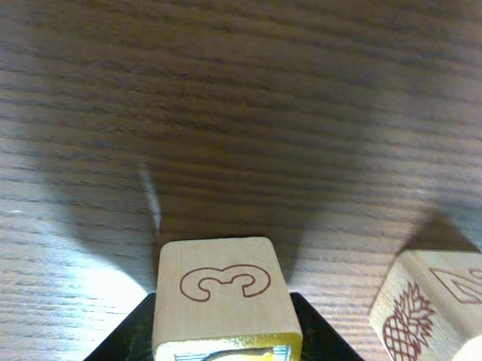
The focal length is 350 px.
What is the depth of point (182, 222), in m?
0.088
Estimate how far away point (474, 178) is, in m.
0.091
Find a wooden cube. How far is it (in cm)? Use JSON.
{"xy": [228, 333], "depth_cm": 6.6}
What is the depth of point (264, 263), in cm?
8.2
